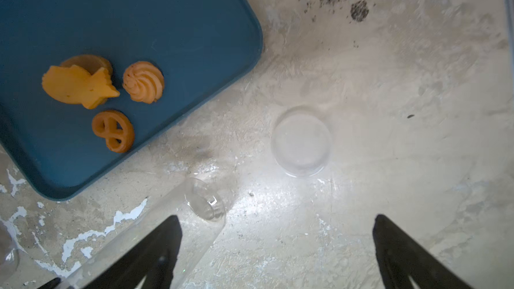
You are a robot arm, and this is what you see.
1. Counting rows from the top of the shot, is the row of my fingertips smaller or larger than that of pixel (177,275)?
Smaller
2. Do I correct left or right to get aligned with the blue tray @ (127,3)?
Left
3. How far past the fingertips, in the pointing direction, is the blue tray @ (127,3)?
166 mm
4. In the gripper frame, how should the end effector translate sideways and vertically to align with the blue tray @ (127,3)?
Left 156 mm and up 96 mm
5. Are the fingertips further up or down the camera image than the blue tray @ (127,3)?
Down
